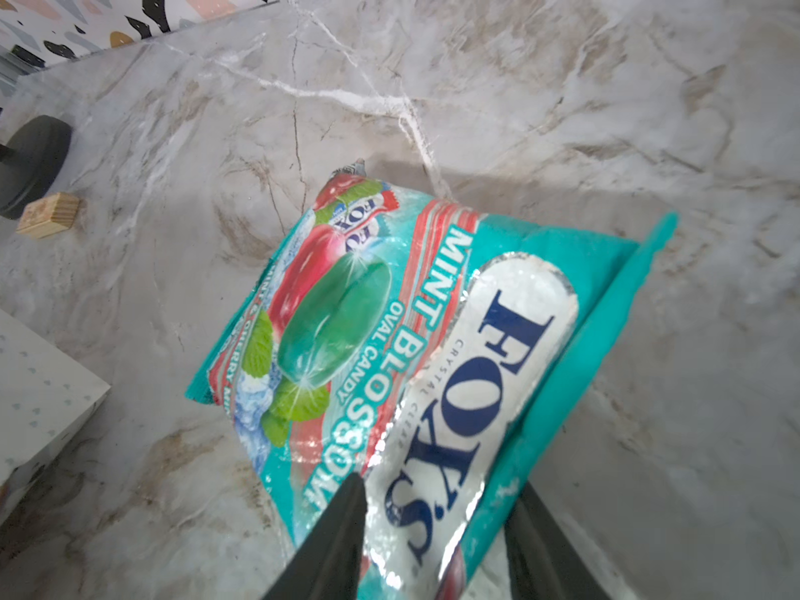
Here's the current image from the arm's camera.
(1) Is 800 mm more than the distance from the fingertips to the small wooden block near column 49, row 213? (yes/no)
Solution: Yes
